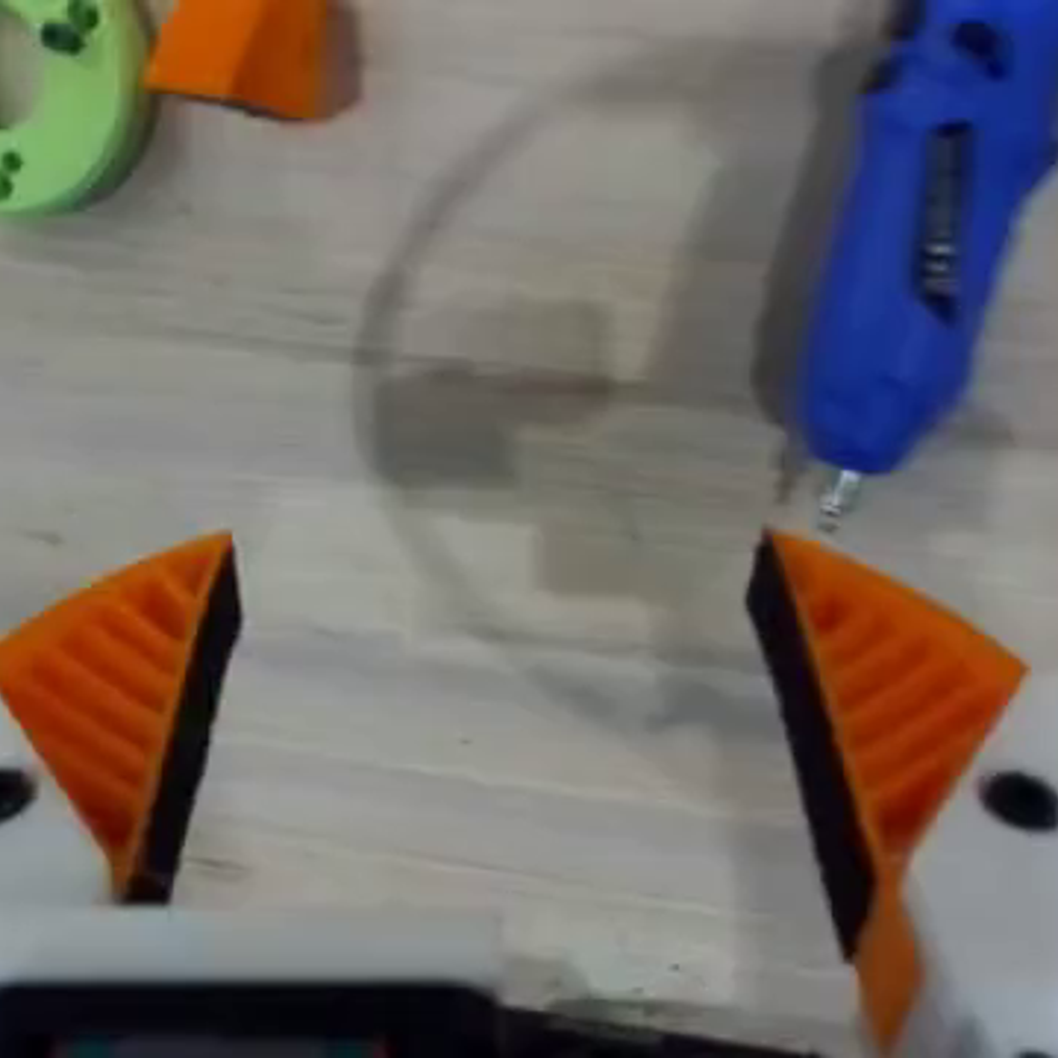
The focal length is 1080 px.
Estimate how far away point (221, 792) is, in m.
0.40
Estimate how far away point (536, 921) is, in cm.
40.6
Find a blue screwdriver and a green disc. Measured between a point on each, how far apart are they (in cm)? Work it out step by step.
Blue screwdriver: pixel (968, 86), depth ≈ 27.4 cm
Green disc: pixel (33, 166), depth ≈ 32.0 cm
Difference across the image ≈ 25.8 cm
Depth difference = 32.0 - 27.4 = 4.6 cm
Distance = sqrt(difference across the image^2 + depth difference^2) = sqrt(25.8^2 + 4.6^2) = 26.2 cm
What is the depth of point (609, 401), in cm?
34.5
